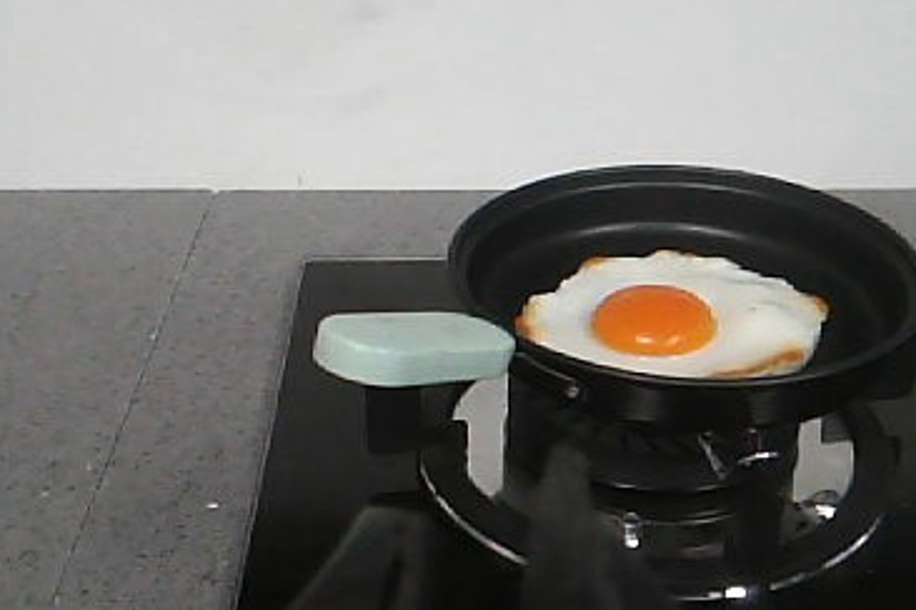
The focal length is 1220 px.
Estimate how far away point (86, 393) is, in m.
0.510
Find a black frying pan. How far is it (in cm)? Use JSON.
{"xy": [872, 306], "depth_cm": 43.5}
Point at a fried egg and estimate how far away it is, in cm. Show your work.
Pixel: (671, 318)
Edge pixels: (546, 292), (818, 338)
Span in pixels = √((818 − 546)² + (338 − 292)²) = 276 px
Actual span ≈ 9.7 cm
Depth = focal length × actual span / span in pixels = 1220 × 9.7 / 276 = 42.9 cm
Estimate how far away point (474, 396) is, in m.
0.486
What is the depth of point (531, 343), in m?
0.380
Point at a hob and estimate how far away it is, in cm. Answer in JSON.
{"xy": [371, 596], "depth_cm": 10.5}
